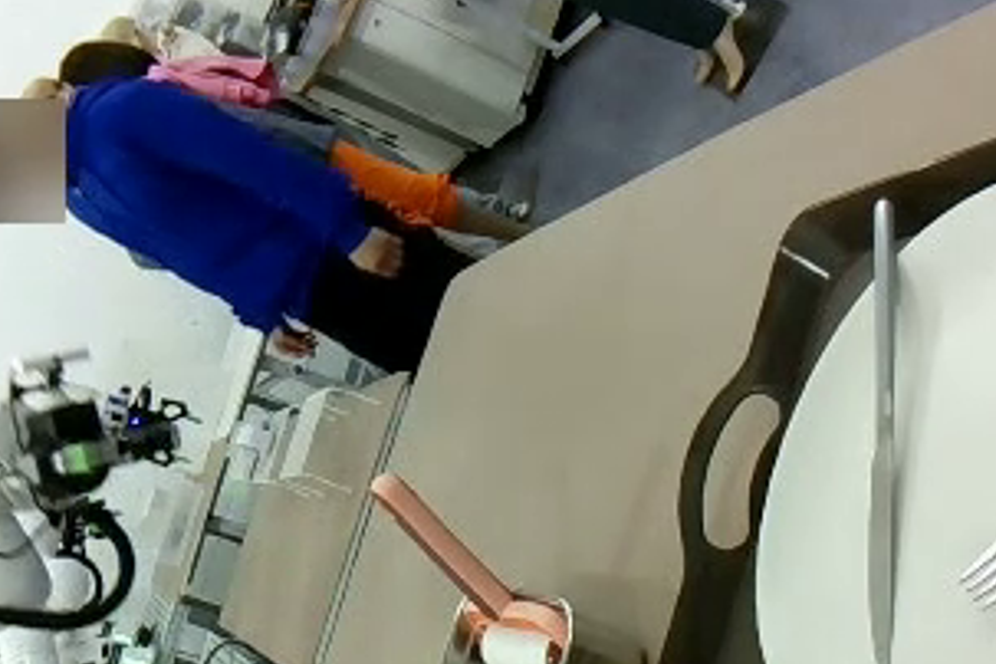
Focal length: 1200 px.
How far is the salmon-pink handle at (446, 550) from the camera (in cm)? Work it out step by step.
Real size ≈ 10.7 cm
Endpoints: (377, 481), (505, 609)
Size in the image = sqrt((505 - 377)^2 + (609 - 481)^2) = 181 px
Distance from the camera = focal length * real size / size in the image = 1200 * 10.7 / 181 = 70.9 cm
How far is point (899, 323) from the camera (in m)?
0.523
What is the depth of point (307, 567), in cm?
237.1
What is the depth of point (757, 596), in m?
0.544
